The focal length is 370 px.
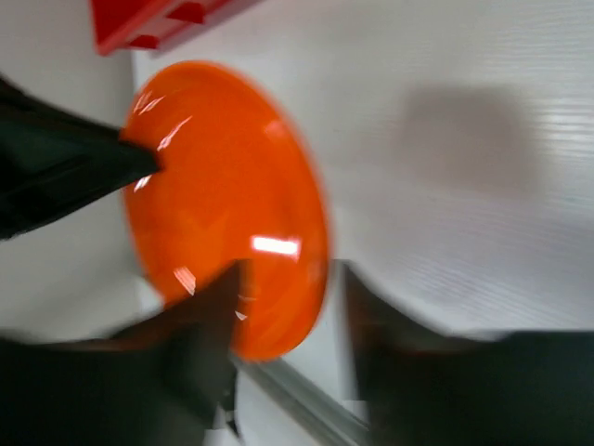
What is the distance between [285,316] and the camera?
0.167m

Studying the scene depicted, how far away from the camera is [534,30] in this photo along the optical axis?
20.3cm

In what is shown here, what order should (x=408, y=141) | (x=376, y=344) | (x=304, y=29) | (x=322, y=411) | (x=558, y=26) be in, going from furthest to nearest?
(x=322, y=411), (x=304, y=29), (x=408, y=141), (x=558, y=26), (x=376, y=344)

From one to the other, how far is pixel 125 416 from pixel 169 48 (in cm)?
58.9

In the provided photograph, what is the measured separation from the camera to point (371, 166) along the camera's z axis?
302mm

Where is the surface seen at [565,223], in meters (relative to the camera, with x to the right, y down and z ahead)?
(0.149, 0.002, 0.207)

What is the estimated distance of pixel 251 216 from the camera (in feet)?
0.588

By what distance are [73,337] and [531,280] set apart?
2.712 ft

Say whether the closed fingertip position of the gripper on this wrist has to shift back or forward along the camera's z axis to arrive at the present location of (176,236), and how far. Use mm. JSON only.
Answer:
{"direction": "forward", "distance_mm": 72}

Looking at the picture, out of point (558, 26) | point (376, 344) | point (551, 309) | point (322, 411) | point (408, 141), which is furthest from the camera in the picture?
point (322, 411)

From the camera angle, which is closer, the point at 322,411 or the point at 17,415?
the point at 17,415

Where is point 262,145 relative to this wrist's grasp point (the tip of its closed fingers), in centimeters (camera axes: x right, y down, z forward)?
(-1.3, -5.2, 1.3)

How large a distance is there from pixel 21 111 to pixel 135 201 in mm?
72

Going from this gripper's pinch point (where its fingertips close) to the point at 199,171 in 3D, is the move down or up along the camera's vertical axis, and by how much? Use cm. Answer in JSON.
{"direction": "up", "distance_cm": 4.5}

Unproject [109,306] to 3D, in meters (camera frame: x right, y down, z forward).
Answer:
(-0.418, 0.182, 0.769)

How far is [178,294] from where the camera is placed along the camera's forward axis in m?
0.219

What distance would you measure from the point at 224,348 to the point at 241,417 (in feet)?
1.692

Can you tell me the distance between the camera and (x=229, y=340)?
0.111m

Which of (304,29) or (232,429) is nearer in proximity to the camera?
(304,29)

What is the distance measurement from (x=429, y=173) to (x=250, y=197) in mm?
149

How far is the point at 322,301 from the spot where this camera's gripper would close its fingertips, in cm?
2.0

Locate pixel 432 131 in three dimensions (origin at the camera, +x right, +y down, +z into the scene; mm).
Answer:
(91, -63, 257)

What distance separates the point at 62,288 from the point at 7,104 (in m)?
0.636

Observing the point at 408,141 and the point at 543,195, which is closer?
the point at 543,195

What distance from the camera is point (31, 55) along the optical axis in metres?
0.587

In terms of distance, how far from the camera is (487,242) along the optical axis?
24.2cm

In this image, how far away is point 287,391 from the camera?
0.459m
